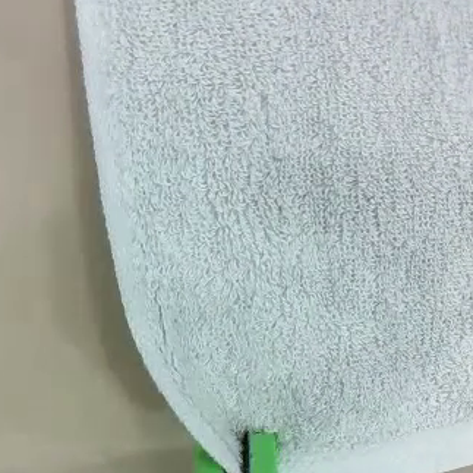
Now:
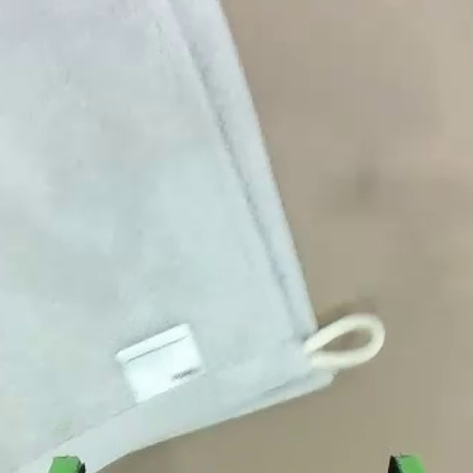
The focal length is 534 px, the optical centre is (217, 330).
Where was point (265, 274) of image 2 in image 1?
out of view
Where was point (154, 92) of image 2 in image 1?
out of view
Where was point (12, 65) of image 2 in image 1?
out of view
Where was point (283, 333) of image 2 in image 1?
out of view
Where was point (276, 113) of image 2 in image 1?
out of view
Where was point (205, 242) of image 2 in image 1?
out of view
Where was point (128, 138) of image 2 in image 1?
out of view
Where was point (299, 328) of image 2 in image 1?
out of view
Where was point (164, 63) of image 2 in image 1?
out of view
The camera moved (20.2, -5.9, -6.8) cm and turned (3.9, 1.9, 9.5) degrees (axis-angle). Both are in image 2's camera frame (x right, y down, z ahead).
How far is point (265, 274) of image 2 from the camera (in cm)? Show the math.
Match in image 1: out of view, so can't triangulate
Estimated depth ≈ 22.3 cm
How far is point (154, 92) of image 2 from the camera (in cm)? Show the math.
Match in image 1: out of view, so can't triangulate
Estimated depth ≈ 19.5 cm
